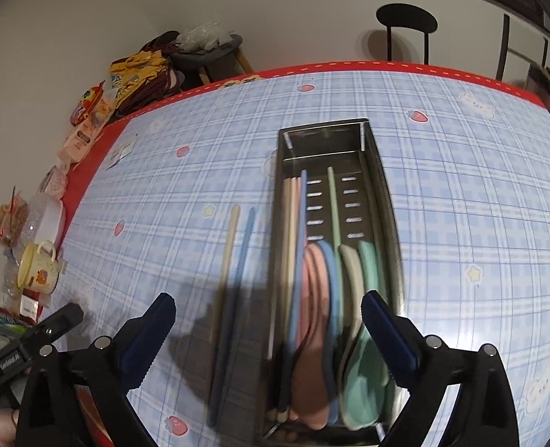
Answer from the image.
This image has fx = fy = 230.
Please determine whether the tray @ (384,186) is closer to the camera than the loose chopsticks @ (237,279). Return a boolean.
true
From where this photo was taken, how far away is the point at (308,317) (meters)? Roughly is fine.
It's 0.16 meters away.
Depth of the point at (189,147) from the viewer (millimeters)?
It's about 343 millimeters away.
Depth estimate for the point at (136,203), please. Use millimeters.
It's 321 millimeters away.
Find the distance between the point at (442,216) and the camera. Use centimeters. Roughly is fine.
Approximately 18 centimeters.
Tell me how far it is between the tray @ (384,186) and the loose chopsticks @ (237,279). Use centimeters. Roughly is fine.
15 centimeters
